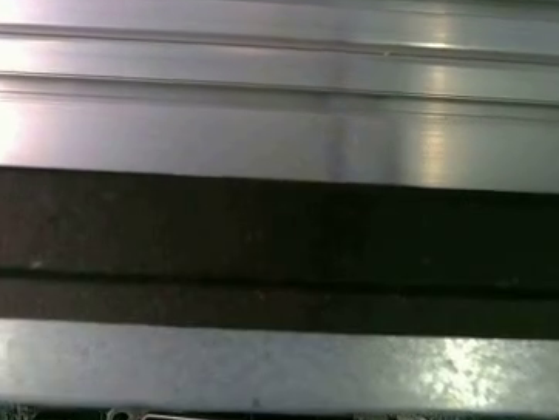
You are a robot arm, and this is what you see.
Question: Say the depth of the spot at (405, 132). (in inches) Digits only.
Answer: 9.2

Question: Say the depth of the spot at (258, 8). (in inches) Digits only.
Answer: 8.8

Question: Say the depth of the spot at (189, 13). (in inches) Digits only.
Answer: 8.7

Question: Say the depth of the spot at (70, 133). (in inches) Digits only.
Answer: 8.6

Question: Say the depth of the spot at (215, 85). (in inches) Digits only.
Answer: 8.9

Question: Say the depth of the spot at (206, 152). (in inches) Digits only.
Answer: 8.8

